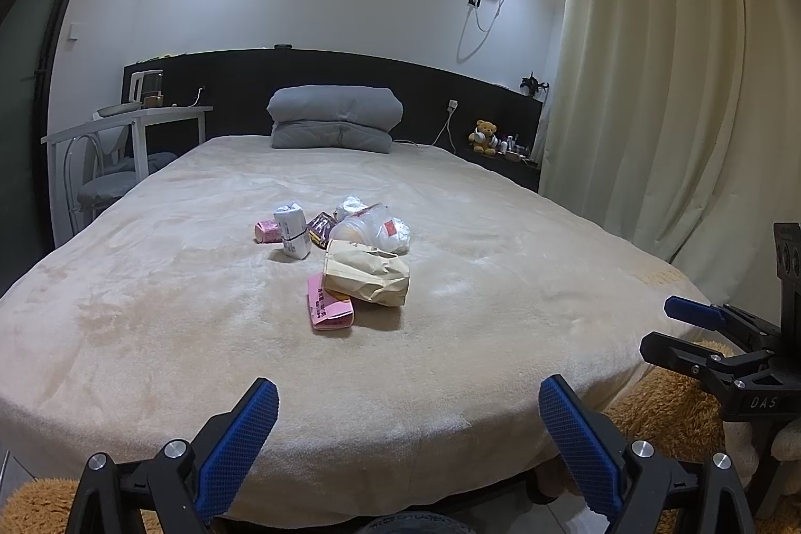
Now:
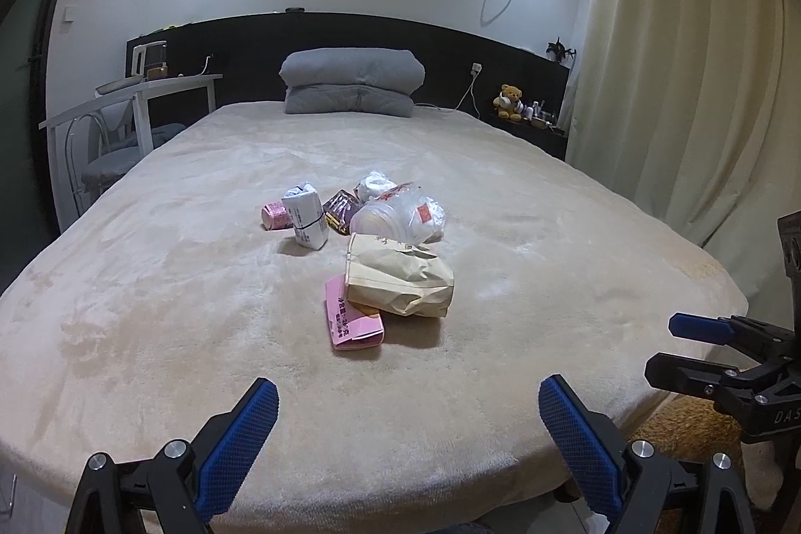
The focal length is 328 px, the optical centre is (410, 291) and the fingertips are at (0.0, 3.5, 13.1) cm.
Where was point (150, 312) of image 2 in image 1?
[161, 297]
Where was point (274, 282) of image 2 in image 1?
[265, 278]
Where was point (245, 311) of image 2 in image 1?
[242, 299]
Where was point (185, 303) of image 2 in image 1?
[191, 291]
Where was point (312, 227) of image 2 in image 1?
[297, 239]
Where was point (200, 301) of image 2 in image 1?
[203, 290]
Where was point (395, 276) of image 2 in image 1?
[363, 271]
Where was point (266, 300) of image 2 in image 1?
[259, 291]
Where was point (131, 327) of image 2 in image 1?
[145, 307]
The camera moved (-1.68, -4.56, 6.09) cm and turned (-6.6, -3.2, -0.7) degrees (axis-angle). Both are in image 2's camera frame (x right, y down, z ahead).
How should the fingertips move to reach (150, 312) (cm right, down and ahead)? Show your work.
Same point in image 1: (161, 297)
Lens distortion: too large to triangulate
Depth by eye ≈ 21.1 cm
Right of the camera ≈ -21.9 cm
Down from the camera ≈ 1.8 cm
Offset = (right, down, depth) − fingertips = (-21.9, 1.8, 21.1) − (0.0, 3.5, 13.1) = (-21.9, -1.7, 8.0) cm
Between the fingers? no
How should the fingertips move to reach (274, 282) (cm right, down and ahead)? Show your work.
Same point in image 1: (265, 278)
Lens distortion: small
Without the rotation = (265, 278) rotated by (6.6, 3.2, 0.7) degrees = (285, 239)
Disparity in y = 239 − 282 = -43 px
Pixels from centre = 239 − 291 = -52 px
Depth = (focal length × move down − pixels from centre × move ahead) ÷ disparity = (328 × (-4.56) − (-52) × 6.09) ÷ (-43) = (-1495.68 − (-316.68)) ÷ (-43) = -1179 ÷ (-43) = 27.4 cm
Right of the camera ≈ -12.2 cm
Down from the camera ≈ -0.8 cm
Offset = (right, down, depth) − fingertips = (-12.2, -0.8, 27.4) − (0.0, 3.5, 13.1) = (-12.2, -4.3, 14.3) cm
Between the fingers? no
